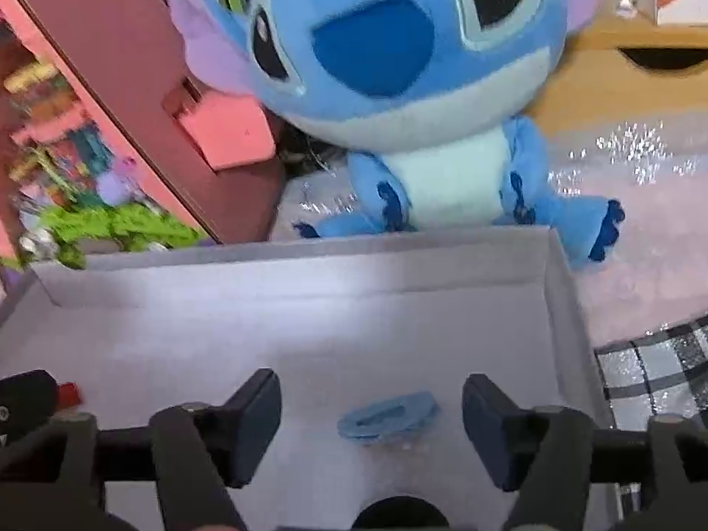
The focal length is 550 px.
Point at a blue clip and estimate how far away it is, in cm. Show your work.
Location: (405, 413)
Edges: (338, 431), (437, 406)
Span in pixels = √((437 - 338)² + (431 - 406)²) = 102 px
Real span ≈ 3.9 cm
Depth = focal length · real span / span in pixels = 550 · 3.9 / 102 = 21.0 cm
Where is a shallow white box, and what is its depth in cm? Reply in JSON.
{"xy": [360, 321], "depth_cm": 24.6}
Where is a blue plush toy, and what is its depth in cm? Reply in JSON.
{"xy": [402, 29], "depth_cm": 18.8}
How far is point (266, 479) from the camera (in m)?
0.192
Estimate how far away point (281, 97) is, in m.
0.231
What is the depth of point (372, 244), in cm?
24.8
